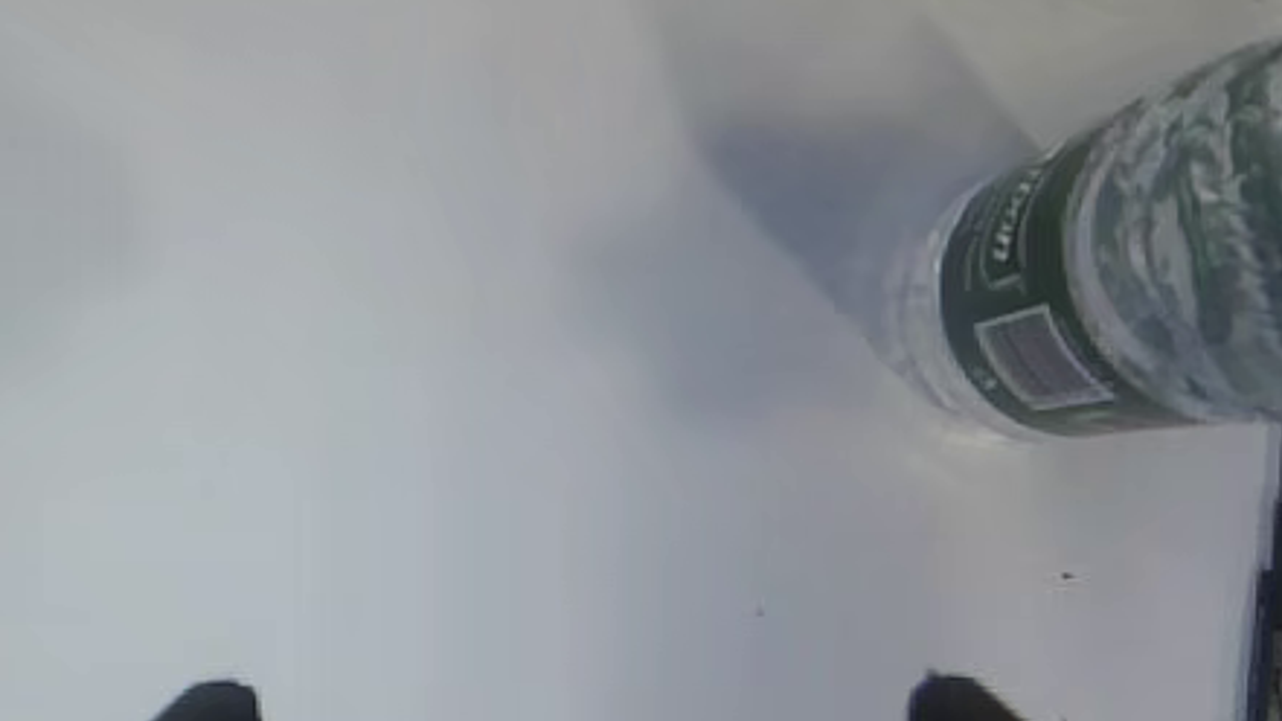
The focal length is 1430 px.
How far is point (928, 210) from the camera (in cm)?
32.8
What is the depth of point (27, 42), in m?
0.30
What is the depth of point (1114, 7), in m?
0.34
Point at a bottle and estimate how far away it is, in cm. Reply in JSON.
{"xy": [1257, 248], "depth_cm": 20.7}
